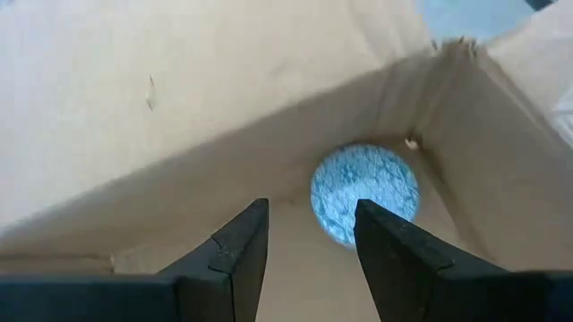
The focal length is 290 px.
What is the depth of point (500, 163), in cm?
14.1
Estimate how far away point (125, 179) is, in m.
0.137
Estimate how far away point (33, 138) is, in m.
0.152
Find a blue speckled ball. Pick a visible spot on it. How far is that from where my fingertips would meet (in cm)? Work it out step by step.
Where the fingertips would meet: at (312, 211), depth ~ 10.9 cm
Blue speckled ball: at (364, 191), depth ~ 16.6 cm
Ahead = object depth - fingertip depth = 16.6 - 10.9 = 5.7 cm
Right of the fingertips ~ 3.5 cm
Down from the fingertips ~ -0.1 cm
Straight-line distance = sqrt(ahead**2 + right**2 + down**2) = sqrt(5.7**2 + 3.5**2 + (-0.1)**2) = 6.7 cm
